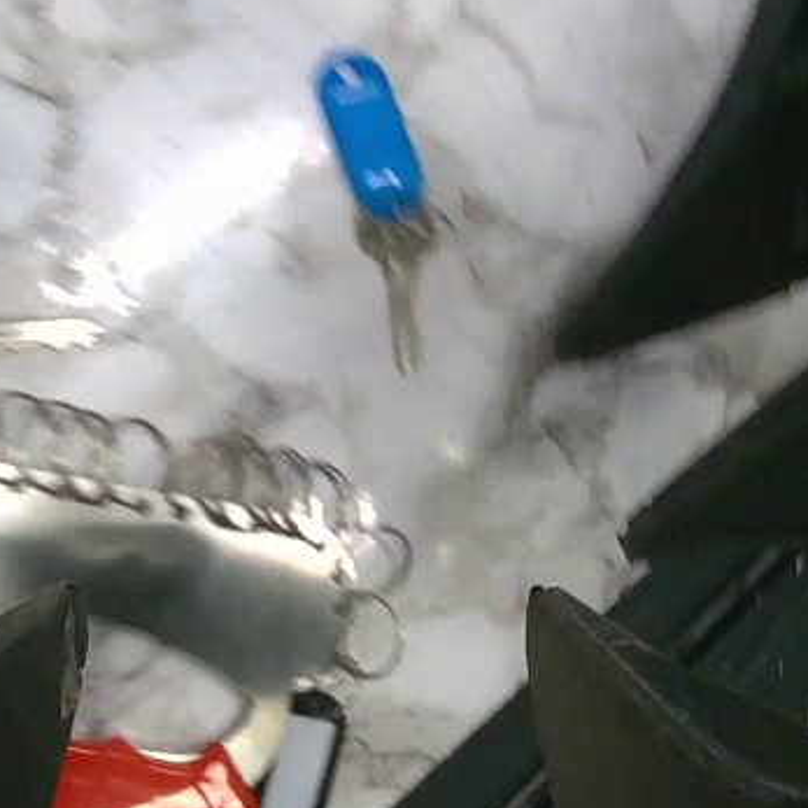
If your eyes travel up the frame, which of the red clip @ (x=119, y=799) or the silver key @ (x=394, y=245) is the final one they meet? the silver key
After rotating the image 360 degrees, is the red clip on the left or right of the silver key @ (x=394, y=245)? left
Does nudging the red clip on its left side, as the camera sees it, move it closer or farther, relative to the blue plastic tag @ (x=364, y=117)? closer
